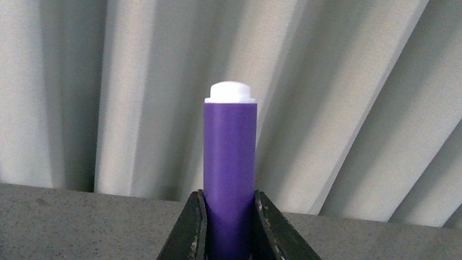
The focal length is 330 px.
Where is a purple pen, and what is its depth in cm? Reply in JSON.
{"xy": [229, 107], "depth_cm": 8.8}
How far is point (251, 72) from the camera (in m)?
0.368
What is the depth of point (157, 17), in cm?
32.5
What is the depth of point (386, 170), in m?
0.465
